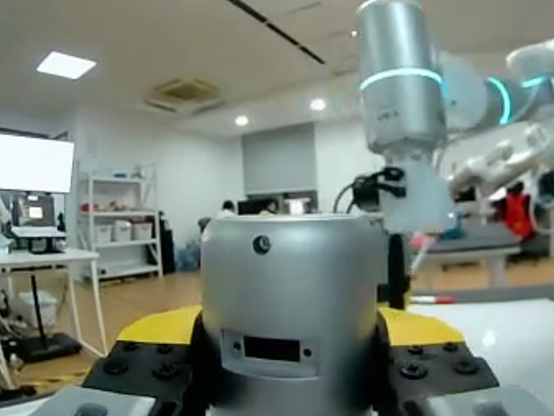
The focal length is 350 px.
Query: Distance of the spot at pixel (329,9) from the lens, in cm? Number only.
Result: 261.5
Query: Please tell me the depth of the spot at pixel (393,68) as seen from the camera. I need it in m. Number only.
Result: 0.344
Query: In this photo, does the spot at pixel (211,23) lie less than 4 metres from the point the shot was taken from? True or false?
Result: True
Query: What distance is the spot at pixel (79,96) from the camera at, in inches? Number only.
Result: 163.9
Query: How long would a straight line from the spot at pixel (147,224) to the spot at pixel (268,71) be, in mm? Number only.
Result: 2909
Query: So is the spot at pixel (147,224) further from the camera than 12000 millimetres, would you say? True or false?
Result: False
